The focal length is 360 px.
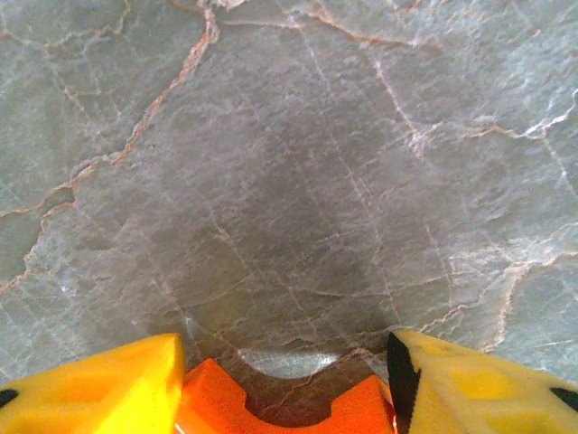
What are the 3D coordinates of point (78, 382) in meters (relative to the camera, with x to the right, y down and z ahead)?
(-0.041, 0.032, 0.069)

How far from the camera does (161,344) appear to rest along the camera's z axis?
83 millimetres

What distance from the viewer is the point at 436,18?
7.4 cm

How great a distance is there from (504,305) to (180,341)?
0.268 feet

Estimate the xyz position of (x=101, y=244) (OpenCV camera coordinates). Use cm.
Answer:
(-4.7, 0.7, 9.1)

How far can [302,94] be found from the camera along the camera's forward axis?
0.079 m

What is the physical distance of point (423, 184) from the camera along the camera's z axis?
0.271 ft

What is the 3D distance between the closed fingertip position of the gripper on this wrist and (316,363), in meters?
0.010

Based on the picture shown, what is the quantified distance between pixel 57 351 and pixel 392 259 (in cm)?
9.7

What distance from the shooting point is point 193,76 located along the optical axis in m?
0.079

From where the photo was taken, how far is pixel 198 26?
7.7cm

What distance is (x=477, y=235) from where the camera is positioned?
85 millimetres

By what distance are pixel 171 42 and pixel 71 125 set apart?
0.031 m

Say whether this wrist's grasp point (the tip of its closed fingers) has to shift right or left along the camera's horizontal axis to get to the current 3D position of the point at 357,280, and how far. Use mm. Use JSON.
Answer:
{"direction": "right", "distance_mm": 17}

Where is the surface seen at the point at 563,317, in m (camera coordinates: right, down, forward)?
(0.071, 0.025, 0.089)

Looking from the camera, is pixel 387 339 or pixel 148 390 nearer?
pixel 148 390

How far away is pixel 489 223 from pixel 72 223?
0.339ft

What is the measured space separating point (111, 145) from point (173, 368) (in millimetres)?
54

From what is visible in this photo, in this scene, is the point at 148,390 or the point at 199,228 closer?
the point at 148,390

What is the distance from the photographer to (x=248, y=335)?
96 mm

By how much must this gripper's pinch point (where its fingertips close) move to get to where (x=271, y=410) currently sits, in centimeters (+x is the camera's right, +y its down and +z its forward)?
(-0.5, 2.1, 0.8)

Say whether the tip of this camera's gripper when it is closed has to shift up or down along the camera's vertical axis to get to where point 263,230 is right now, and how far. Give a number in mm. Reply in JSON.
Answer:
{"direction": "up", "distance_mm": 32}

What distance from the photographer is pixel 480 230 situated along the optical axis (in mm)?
85

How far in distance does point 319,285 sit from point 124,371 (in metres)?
0.048
